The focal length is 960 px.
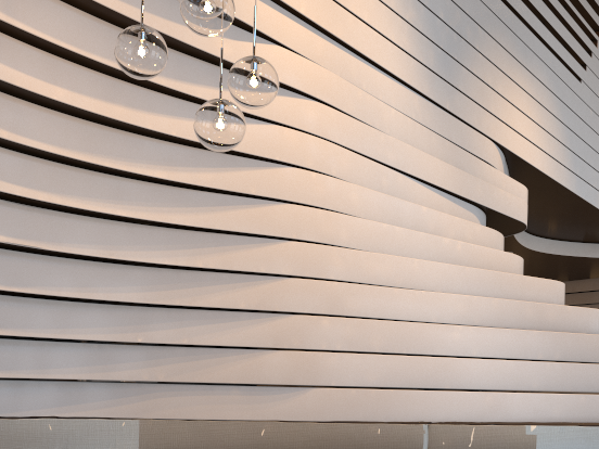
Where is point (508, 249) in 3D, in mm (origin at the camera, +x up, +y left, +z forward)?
(-288, -2453, 11208)

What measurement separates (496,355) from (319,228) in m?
1.28

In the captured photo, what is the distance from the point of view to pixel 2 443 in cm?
423

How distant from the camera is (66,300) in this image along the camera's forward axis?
179 inches

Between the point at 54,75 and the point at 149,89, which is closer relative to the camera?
the point at 54,75

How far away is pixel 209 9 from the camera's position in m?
3.07

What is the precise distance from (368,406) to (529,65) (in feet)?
12.9

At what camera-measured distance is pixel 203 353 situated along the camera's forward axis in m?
4.63

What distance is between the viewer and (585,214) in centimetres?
974

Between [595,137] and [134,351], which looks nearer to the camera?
[134,351]

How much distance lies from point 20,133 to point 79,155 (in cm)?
30

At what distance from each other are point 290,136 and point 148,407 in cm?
148

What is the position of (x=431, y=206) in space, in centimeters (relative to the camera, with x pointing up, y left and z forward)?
(11, -82, 599)

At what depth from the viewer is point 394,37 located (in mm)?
5716

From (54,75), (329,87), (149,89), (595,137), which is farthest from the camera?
(595,137)

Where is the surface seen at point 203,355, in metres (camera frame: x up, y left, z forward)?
(-0.63, 0.46, 4.63)

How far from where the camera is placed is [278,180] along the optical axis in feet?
15.6

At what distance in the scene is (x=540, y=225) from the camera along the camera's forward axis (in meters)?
10.5

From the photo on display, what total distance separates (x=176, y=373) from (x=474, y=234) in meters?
2.42

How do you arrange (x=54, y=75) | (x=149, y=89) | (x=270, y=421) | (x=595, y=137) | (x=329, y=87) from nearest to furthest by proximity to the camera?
(x=54, y=75) < (x=149, y=89) < (x=270, y=421) < (x=329, y=87) < (x=595, y=137)

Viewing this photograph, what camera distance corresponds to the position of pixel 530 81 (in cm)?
774

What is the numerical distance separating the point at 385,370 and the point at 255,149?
4.24 feet

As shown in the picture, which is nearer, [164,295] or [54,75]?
[54,75]
